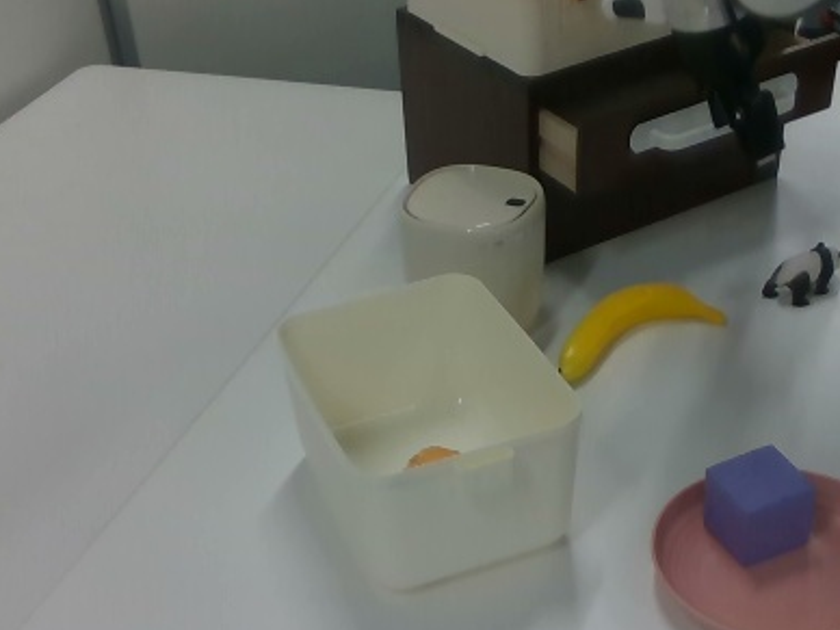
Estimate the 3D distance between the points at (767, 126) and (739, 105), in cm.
3.5
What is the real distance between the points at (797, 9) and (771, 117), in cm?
18.3
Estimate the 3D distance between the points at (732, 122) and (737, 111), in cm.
1.3
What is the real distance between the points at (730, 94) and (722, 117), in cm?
11.1
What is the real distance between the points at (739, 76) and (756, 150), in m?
0.064
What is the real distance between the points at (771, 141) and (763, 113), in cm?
3.7
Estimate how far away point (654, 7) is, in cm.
109.1
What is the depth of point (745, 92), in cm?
112.5
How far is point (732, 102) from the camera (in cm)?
114.7
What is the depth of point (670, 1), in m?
1.072
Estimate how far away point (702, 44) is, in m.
1.098
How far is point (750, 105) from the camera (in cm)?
110.8
